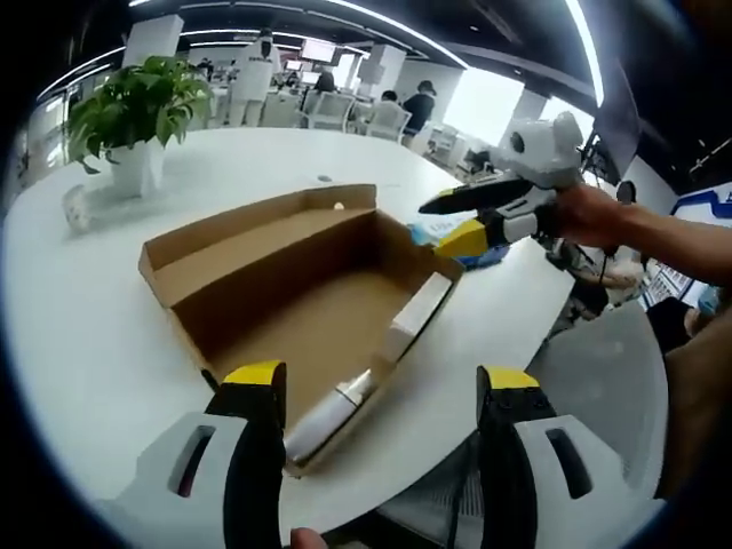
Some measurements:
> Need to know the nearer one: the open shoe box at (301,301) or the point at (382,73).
the open shoe box at (301,301)
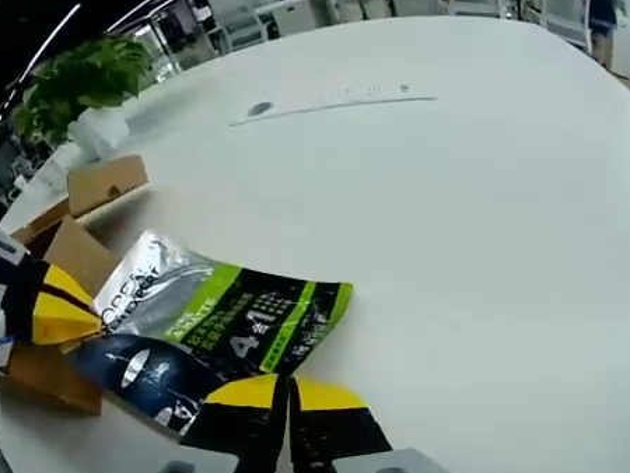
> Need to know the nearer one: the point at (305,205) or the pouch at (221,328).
the pouch at (221,328)
